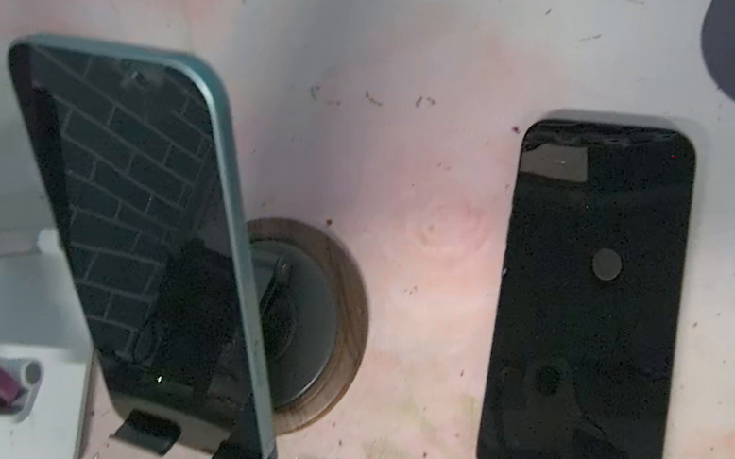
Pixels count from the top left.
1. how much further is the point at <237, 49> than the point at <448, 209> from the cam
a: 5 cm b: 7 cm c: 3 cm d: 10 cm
a: 5 cm
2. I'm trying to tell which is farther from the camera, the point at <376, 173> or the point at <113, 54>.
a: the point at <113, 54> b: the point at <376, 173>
b: the point at <376, 173>
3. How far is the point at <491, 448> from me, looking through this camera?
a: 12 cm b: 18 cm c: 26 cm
c: 26 cm
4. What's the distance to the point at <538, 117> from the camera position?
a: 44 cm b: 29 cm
b: 29 cm
